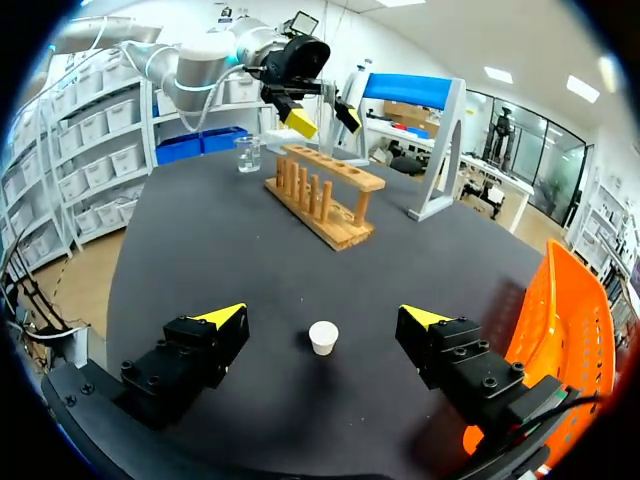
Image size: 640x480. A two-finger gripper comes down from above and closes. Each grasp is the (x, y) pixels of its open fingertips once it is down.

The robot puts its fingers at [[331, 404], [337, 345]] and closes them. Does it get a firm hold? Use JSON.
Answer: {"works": false, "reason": "finger_hits_object"}

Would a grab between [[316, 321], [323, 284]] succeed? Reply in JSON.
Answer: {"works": false, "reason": "misses"}

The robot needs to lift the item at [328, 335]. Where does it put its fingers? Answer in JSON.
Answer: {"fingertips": [[295, 339], [348, 346]]}

